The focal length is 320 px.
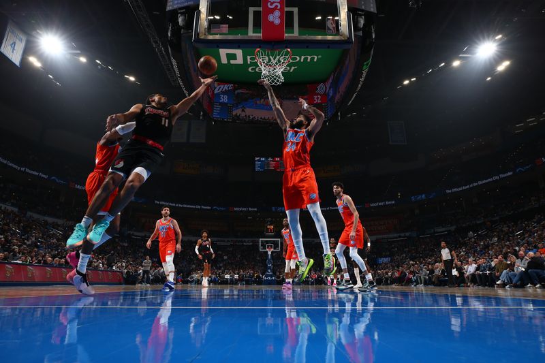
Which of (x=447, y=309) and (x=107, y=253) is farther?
(x=107, y=253)

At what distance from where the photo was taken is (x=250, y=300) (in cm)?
428

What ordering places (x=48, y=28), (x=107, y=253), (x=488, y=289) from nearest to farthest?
1. (x=488, y=289)
2. (x=48, y=28)
3. (x=107, y=253)

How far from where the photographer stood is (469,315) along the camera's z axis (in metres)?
2.35

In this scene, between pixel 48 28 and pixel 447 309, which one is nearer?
pixel 447 309

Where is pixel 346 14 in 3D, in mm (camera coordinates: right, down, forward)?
(1533, -3462, 6539)

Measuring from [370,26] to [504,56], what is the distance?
14918 mm

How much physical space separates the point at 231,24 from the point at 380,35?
29.6 ft

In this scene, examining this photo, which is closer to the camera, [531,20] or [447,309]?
[447,309]

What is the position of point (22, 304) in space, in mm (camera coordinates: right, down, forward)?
(-2402, 1186, 3033)

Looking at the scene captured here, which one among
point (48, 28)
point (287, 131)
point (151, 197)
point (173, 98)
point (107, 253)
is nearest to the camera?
point (287, 131)

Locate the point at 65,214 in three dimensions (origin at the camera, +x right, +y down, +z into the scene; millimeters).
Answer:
(-16297, 2623, 24766)

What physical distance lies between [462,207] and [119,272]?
29.5 metres

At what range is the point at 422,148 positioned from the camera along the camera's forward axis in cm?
3139

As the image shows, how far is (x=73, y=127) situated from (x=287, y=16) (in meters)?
25.7

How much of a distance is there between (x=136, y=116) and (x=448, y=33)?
52.4 ft

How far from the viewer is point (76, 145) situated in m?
27.7

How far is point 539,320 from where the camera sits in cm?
205

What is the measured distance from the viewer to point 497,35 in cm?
1519

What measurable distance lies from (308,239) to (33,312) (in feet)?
106

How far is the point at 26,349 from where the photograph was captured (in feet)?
3.84

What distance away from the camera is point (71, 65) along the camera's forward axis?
1906 cm

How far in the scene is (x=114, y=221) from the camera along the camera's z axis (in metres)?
4.76
